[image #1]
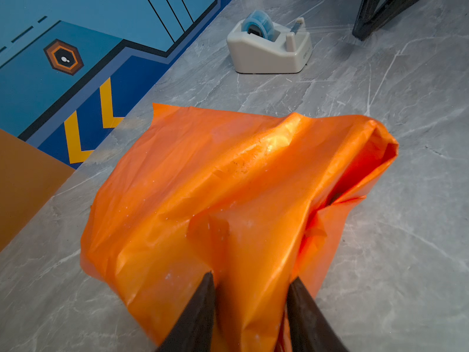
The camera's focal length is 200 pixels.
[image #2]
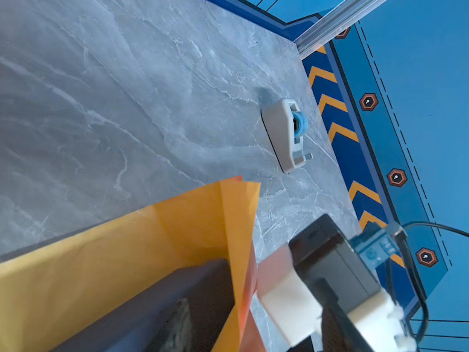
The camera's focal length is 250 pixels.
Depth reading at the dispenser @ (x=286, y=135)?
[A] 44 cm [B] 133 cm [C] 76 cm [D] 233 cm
[A] 44 cm
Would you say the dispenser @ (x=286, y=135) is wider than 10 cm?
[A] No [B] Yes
[A] No
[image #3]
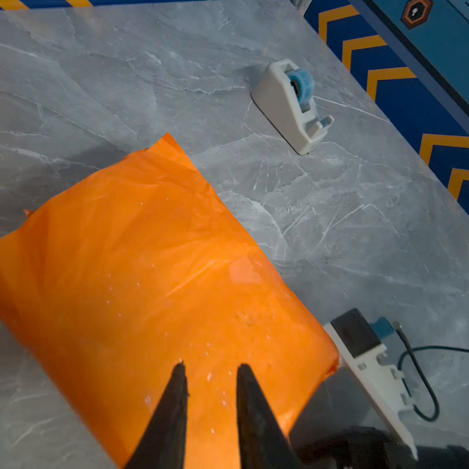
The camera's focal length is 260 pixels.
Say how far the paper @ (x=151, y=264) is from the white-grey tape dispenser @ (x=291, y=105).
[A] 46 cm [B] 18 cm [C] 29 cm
[C] 29 cm
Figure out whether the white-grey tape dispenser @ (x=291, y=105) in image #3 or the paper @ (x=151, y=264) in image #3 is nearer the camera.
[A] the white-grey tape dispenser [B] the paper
[B] the paper
